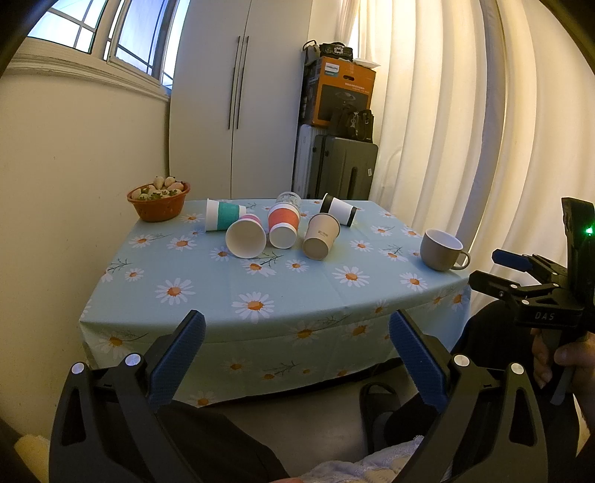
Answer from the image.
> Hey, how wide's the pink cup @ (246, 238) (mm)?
77
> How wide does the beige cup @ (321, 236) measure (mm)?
56
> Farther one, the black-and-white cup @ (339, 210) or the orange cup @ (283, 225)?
black-and-white cup
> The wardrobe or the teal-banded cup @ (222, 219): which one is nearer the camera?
teal-banded cup
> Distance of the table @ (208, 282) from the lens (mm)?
348
